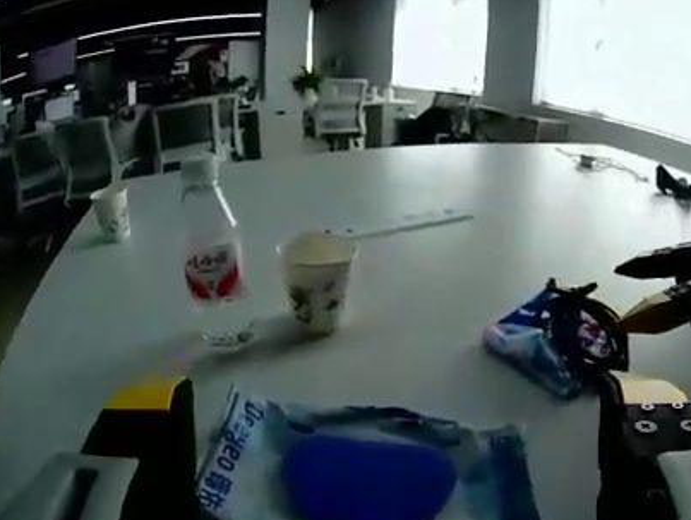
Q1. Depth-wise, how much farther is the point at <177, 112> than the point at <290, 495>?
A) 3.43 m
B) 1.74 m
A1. B) 1.74 m

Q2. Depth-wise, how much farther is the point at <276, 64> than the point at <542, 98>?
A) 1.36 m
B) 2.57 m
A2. B) 2.57 m

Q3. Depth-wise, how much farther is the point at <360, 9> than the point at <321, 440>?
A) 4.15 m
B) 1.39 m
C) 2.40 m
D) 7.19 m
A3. A) 4.15 m

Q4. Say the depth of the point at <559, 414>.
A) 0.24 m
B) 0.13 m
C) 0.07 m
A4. A) 0.24 m

